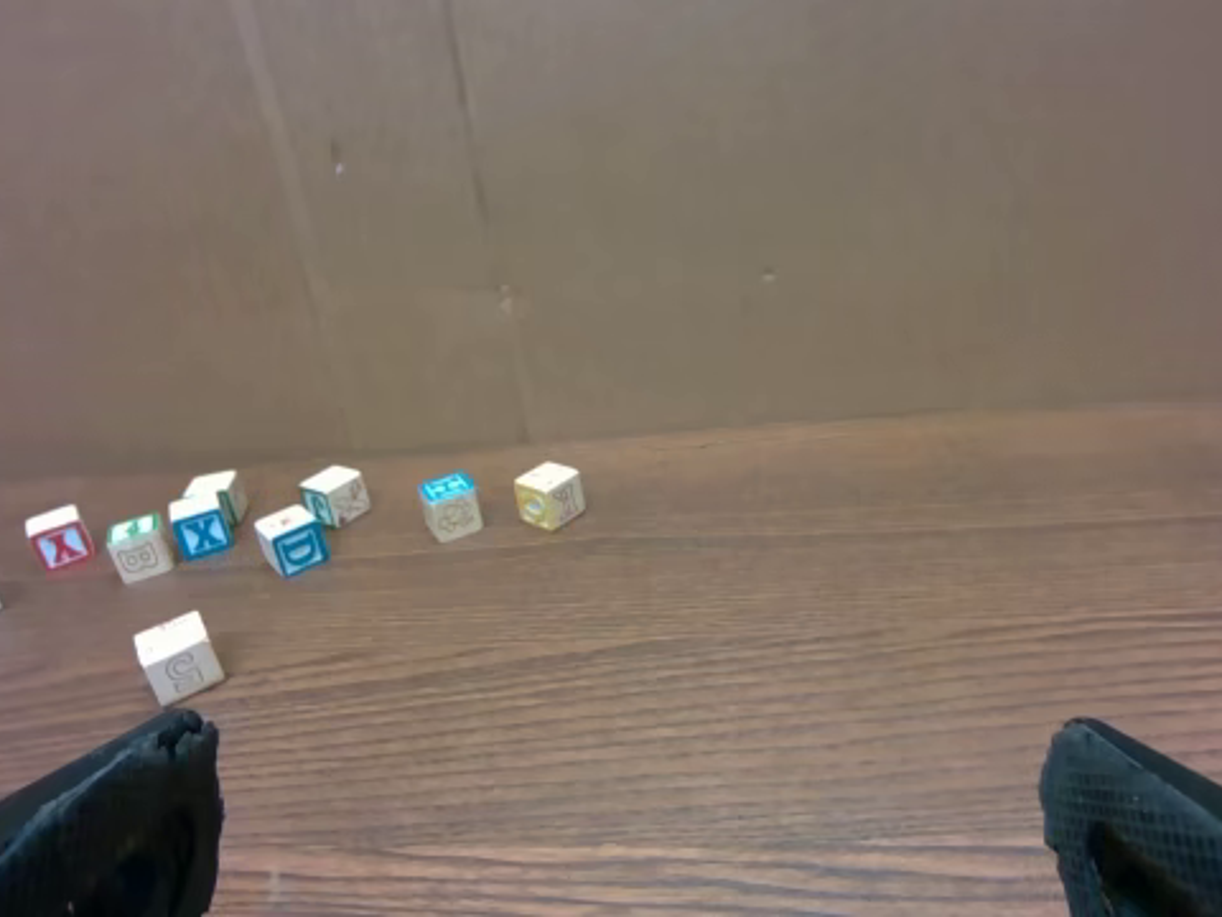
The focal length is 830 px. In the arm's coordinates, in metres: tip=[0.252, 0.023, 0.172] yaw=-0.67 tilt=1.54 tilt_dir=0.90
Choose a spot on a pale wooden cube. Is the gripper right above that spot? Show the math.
Pale wooden cube: pixel (179, 661)
Going straight down, the gripper lands: below the picture
Offset right in the picture ≈ -0.251 m
Offset up in the picture ≈ 0.245 m
Picture right, in the arm's axes = (cos(yaw), sin(yaw)) = (cos(-0.67), sin(-0.67)) = (0.784, -0.621)
Picture up, in the arm's axes = (-sin(yaw), cos(yaw)) = (0.621, 0.784)
Move = offset right × picture right + offset up × picture up = -0.251 × (0.784, -0.621) + 0.245 × (0.621, 0.784) = (-0.045, 0.348) m
Target = tip + move = (0.252, 0.023) + (-0.045, 0.348) = (0.207, 0.371) m
Length of the move = √((-0.045)² + 0.348²) = 0.351 m
Lined up (within 0.02 m)? 0.351 ≥ 0.02, so no
